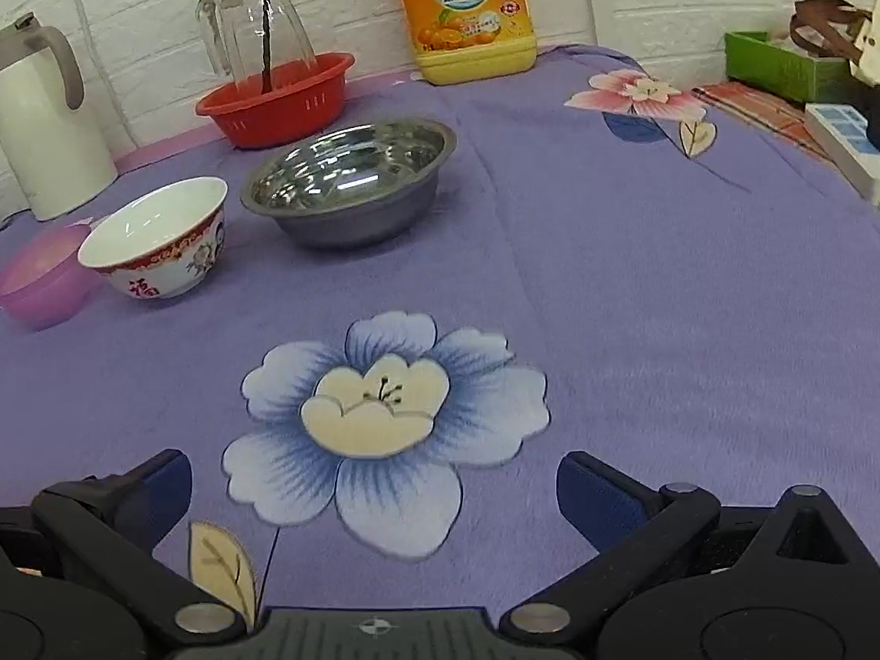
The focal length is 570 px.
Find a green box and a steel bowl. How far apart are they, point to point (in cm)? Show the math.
Green box: at (799, 78), depth ≈ 53.0 cm
Steel bowl: at (314, 188), depth ≈ 39.4 cm
Offset in the image plane ≈ 61.3 cm
Depth offset = 53.0 - 39.4 = 13.6 cm
Total distance = √(offset in the image plane² + depth offset²) = √(61.3² + 13.6²) = 62.8 cm
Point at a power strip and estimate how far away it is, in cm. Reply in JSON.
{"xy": [838, 123], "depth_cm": 44.4}
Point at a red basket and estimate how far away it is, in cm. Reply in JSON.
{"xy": [301, 102], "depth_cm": 54.4}
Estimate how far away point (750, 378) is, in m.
0.194
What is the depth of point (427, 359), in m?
0.256
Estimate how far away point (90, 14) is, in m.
0.612
